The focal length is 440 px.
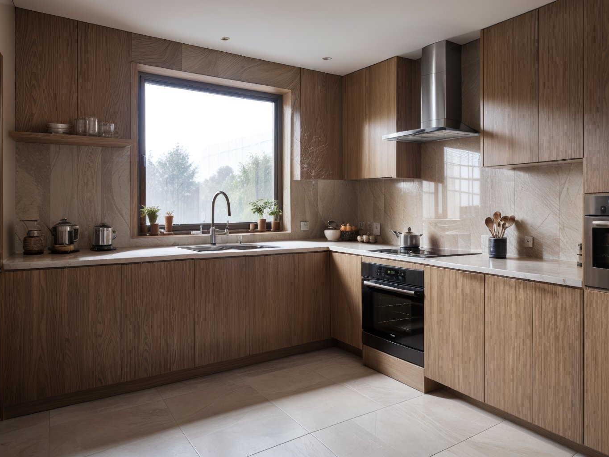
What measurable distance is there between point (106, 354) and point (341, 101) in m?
3.07

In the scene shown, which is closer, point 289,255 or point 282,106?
point 289,255

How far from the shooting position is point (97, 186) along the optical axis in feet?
10.7

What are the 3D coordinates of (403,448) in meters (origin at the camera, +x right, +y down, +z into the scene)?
(0.49, 1.10, 2.19)

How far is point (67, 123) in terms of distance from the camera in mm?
3097

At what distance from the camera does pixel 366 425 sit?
2423 mm

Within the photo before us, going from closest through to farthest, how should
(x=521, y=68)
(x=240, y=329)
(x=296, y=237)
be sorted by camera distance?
(x=521, y=68), (x=240, y=329), (x=296, y=237)

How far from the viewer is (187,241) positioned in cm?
364

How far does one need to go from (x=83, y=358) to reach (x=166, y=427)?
0.69 m

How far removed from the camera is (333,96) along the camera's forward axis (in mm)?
4340

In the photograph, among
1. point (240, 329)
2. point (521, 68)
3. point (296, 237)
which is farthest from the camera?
point (296, 237)

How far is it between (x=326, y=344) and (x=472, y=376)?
1.42 m

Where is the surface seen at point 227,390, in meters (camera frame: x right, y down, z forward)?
(-0.50, 1.06, 2.89)

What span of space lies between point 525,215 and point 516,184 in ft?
0.76

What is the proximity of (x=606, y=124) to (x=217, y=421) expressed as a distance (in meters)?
2.53

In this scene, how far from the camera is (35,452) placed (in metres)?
2.16

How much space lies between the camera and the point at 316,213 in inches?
172

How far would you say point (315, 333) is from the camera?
360 centimetres

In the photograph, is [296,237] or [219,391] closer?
[219,391]

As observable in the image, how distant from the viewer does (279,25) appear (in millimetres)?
3128

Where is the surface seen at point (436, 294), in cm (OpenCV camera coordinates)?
(83, 42, 276)

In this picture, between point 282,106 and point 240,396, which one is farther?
point 282,106

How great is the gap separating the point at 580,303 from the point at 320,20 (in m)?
2.35
